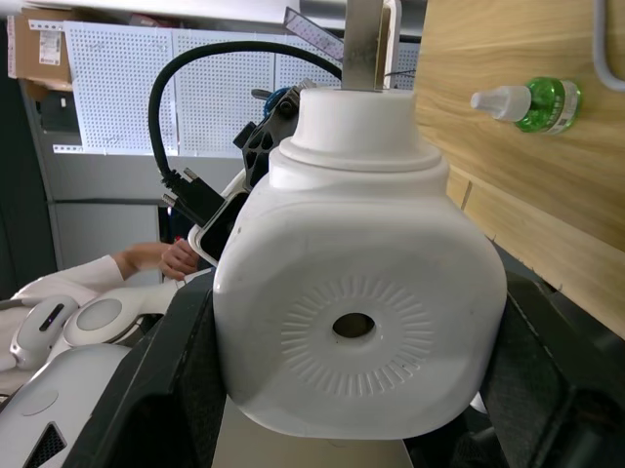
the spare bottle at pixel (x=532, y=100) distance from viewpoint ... 0.31 m
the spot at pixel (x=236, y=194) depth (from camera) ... 0.22 m
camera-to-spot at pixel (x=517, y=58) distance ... 0.37 m
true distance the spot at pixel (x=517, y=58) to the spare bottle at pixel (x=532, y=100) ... 0.10 m
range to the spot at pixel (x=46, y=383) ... 0.23 m
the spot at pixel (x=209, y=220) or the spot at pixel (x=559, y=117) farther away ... The spot at pixel (x=559, y=117)
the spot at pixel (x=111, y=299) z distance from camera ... 0.33 m
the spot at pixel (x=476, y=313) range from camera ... 0.07 m
